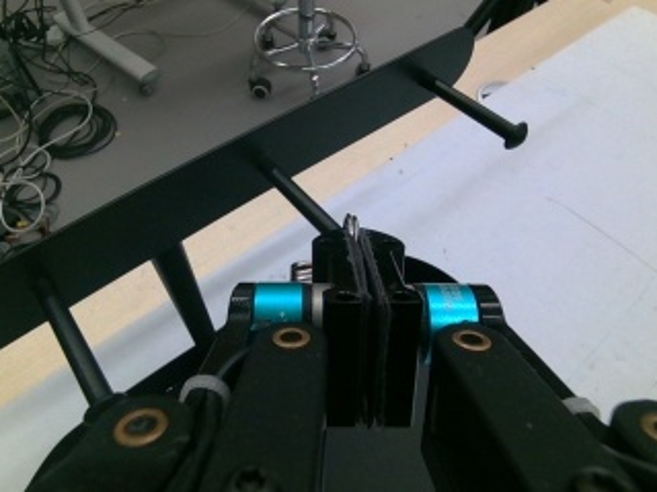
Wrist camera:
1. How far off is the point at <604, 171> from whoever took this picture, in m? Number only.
0.387
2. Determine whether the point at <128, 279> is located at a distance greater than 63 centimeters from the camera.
no
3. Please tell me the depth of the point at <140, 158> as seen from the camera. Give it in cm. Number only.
124.8
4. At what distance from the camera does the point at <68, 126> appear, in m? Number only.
1.289
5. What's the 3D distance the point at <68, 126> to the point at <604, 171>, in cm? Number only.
138.5
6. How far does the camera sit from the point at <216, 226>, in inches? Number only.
13.8
